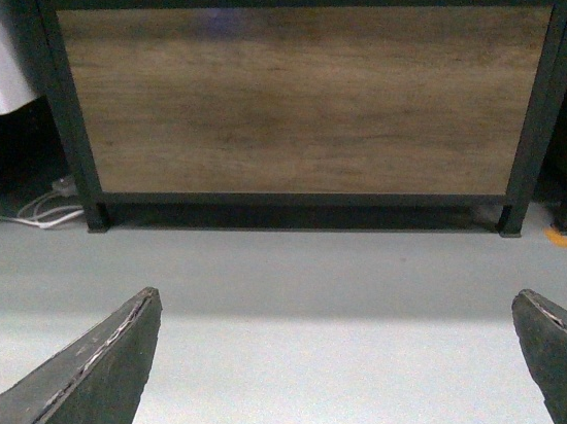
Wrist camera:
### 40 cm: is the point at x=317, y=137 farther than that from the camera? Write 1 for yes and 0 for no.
1

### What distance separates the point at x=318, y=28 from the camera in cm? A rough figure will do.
77 cm

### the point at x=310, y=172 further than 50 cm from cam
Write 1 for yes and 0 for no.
1

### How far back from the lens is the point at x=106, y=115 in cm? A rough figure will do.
90 cm

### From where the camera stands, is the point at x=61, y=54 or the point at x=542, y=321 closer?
the point at x=542, y=321

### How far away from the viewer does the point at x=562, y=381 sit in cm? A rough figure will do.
8 cm

